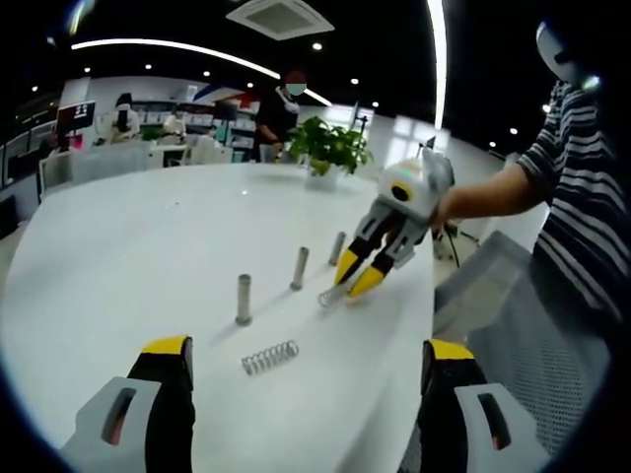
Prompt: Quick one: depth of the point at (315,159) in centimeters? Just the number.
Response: 85.2

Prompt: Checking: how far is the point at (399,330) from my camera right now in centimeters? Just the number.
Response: 23.2

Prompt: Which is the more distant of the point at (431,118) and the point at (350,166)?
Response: point at (431,118)

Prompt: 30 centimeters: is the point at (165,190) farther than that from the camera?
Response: yes

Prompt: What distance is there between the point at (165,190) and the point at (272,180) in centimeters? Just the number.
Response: 48.6

